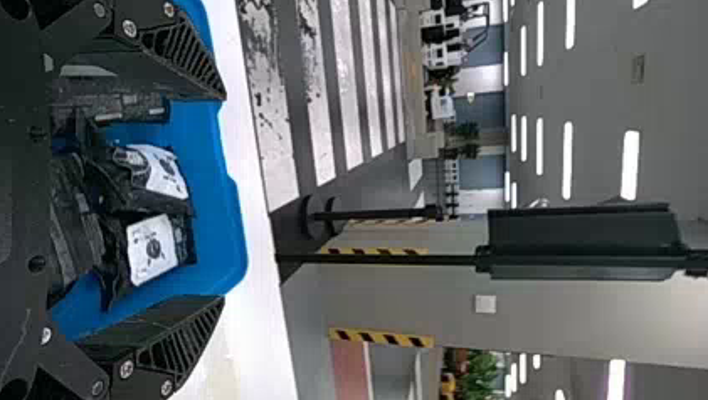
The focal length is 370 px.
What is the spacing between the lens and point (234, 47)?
54.9 cm

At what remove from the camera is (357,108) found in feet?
12.44

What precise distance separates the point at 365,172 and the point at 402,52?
3.64 m

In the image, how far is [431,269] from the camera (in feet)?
8.12

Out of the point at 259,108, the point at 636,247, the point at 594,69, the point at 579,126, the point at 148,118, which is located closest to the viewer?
the point at 148,118

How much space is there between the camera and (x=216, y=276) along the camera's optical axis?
1.375 ft

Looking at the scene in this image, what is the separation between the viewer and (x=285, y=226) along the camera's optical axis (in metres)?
2.28

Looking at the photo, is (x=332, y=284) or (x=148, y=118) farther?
(x=332, y=284)

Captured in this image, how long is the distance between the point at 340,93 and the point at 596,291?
97.35 inches

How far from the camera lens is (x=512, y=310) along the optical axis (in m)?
2.38

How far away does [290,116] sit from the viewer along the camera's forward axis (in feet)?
7.77

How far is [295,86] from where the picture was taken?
244.3 cm

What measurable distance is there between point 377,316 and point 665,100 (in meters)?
3.05

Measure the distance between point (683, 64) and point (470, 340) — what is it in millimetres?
2722

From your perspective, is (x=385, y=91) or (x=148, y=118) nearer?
(x=148, y=118)

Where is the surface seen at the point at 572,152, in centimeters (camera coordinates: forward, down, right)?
(566.9, -75.6, 343.5)

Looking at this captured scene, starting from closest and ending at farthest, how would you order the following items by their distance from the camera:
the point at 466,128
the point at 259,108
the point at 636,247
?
the point at 636,247 → the point at 259,108 → the point at 466,128

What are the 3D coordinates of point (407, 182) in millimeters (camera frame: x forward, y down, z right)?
(6778, -330, 999)

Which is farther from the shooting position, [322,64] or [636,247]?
[322,64]

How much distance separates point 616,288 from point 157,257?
2.56m

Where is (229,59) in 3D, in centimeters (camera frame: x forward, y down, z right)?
(53.2, -20.7, -18.3)

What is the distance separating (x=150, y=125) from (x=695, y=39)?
3.77 metres

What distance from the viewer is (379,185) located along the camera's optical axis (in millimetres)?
4665
